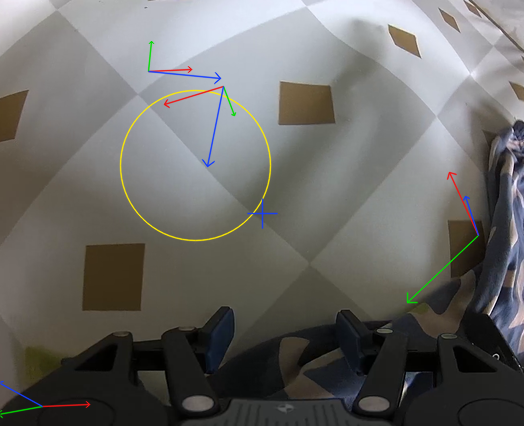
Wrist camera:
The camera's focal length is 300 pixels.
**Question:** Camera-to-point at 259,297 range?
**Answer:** The point at 259,297 sits about 17.0 centimeters away.

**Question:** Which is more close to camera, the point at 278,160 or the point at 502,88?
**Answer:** That would be the point at 278,160.

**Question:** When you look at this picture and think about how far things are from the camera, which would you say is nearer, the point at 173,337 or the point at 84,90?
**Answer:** Closer: the point at 173,337

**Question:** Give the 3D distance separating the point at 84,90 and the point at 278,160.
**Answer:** I get 15.9 centimeters.

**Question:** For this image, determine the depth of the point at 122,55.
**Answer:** Roughly 19.3 centimeters from the viewpoint.

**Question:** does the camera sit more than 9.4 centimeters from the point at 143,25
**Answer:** yes

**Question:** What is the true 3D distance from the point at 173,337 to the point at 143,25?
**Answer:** It's about 23.6 centimeters.

